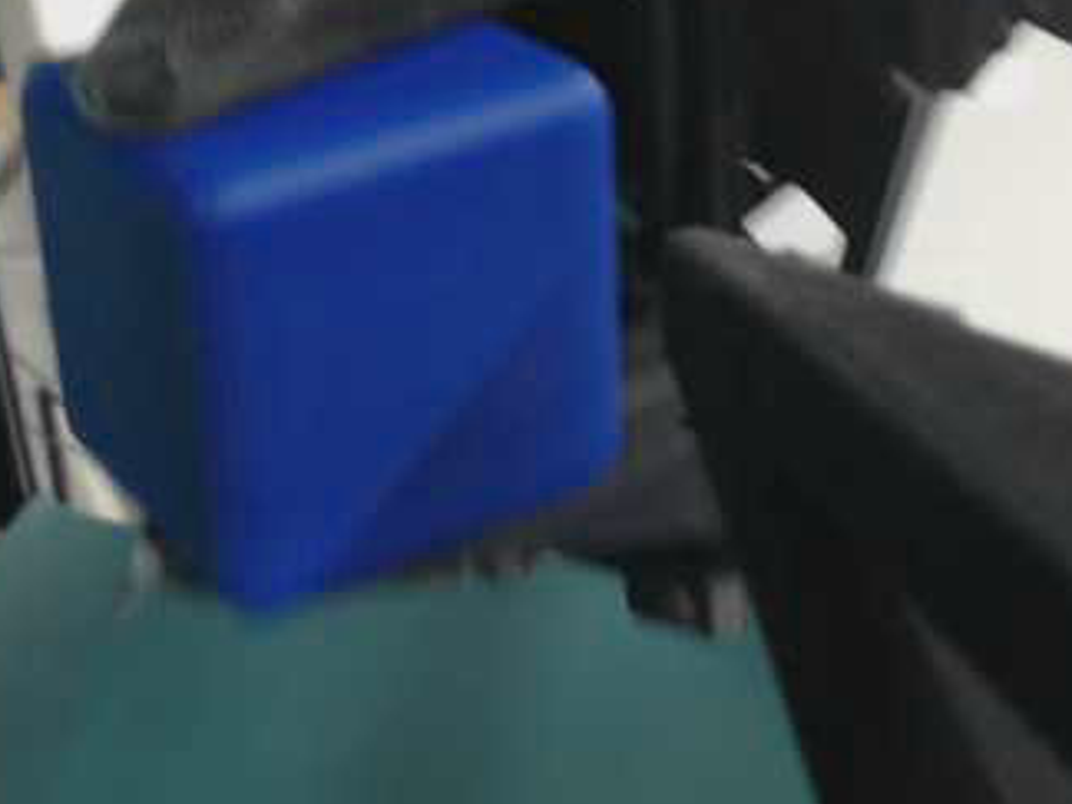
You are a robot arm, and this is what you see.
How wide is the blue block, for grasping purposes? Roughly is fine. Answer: 5 cm
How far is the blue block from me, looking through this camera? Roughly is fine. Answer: 17 cm
